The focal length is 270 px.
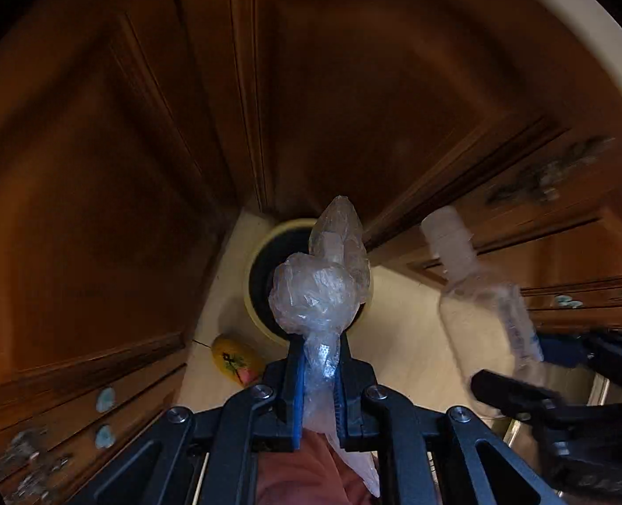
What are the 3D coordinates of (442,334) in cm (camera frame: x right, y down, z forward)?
(41.7, 25.4, 76.1)

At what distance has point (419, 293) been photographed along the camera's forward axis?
0.773 meters

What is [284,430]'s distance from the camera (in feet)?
0.217

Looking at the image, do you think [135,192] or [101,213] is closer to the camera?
[101,213]

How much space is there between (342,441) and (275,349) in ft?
2.174

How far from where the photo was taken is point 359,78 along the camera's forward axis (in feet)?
0.634

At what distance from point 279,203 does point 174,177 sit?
27.8 centimetres

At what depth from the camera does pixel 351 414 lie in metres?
0.071

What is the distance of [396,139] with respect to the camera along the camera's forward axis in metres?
0.250

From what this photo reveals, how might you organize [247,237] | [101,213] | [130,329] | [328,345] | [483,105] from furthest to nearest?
[247,237]
[130,329]
[101,213]
[483,105]
[328,345]

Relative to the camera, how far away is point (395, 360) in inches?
28.65

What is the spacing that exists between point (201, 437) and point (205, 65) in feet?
0.977

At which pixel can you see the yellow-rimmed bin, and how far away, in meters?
[255, 282], 0.504 meters

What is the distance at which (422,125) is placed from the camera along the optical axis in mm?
215

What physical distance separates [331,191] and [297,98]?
0.193m

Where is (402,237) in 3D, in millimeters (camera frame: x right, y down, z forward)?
(156, -28, 447)

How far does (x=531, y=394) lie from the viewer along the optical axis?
8.1 cm

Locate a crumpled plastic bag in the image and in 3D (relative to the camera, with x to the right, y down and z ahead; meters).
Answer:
(315,295), at (0.002, 0.018, 0.111)

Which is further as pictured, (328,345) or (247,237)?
(247,237)
